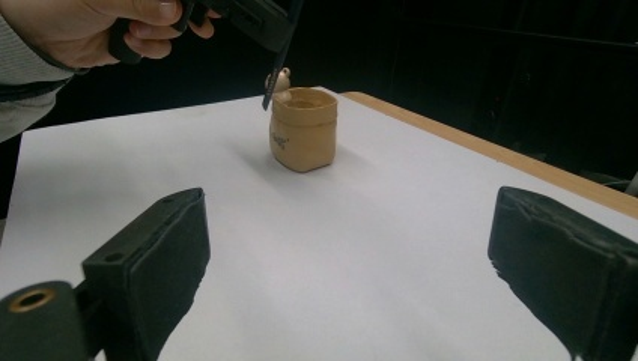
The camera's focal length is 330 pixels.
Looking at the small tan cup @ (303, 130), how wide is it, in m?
About 0.075 m.
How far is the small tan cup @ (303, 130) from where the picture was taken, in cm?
About 35.0 cm.
